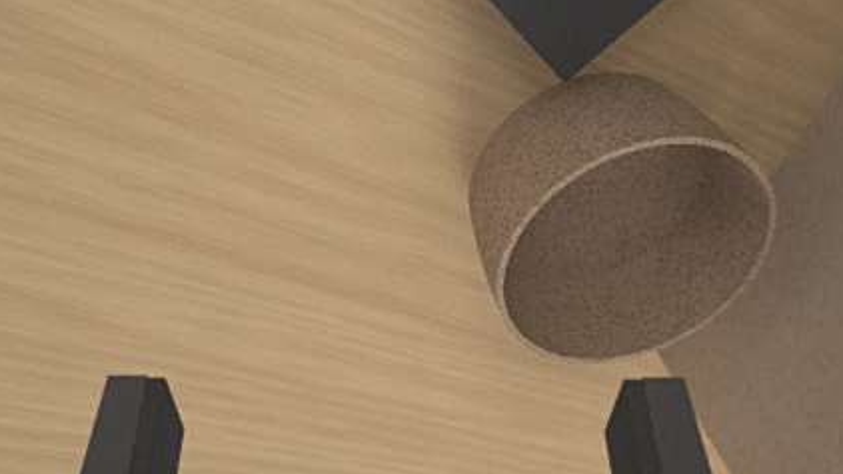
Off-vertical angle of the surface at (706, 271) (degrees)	3
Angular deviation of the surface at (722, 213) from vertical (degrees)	5
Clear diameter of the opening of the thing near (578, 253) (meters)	0.059
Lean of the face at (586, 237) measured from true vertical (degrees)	90
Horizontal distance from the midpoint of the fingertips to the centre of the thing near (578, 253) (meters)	0.070
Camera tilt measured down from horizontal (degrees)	49
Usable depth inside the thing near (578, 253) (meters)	0.026
